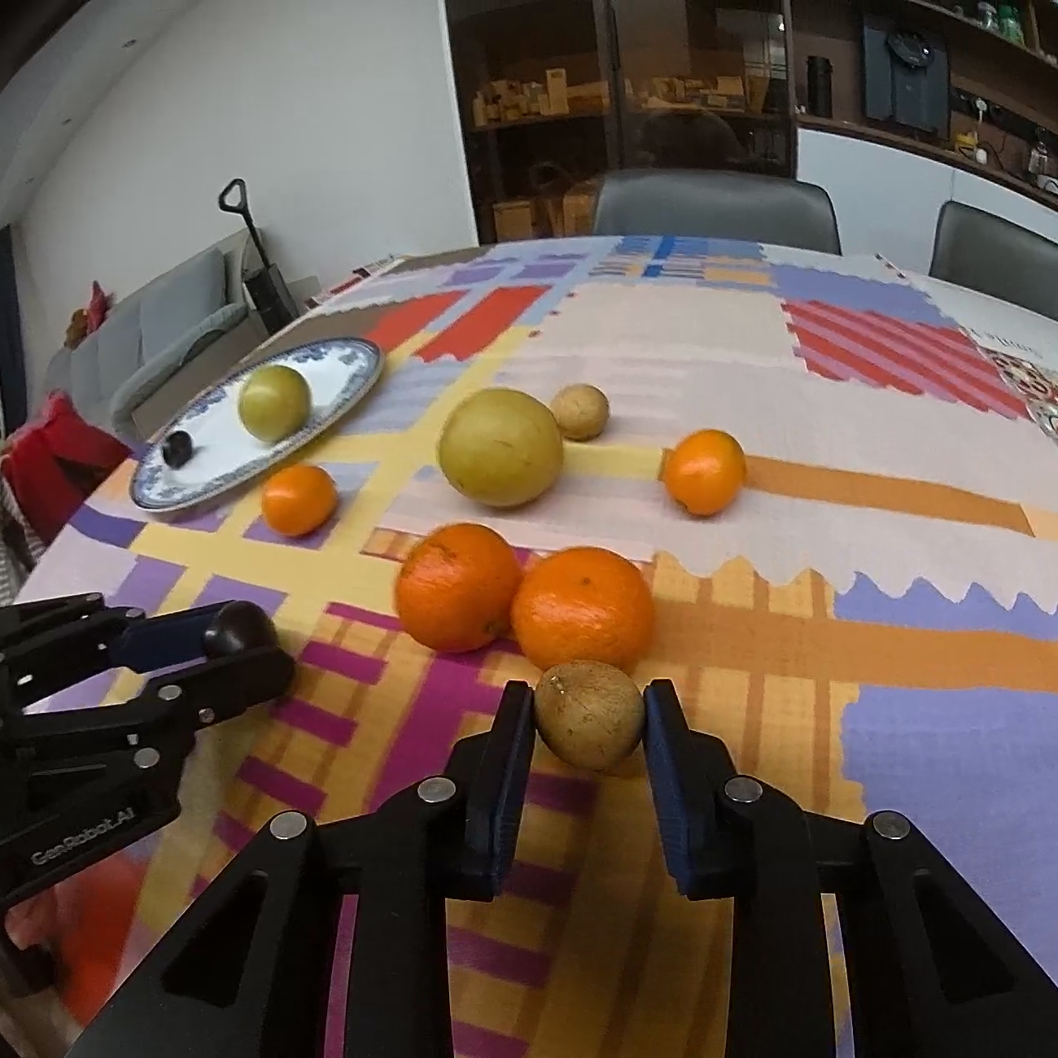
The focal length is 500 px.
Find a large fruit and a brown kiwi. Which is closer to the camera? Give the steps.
Large fruit: at (500, 448), depth ≈ 17.9 cm
Brown kiwi: at (589, 714), depth ≈ 10.7 cm
Compare the depths: 10.7 < 17.9
Closer to the camera: brown kiwi
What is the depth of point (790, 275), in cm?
44.9
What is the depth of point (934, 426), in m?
0.236
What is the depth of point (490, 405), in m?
0.183
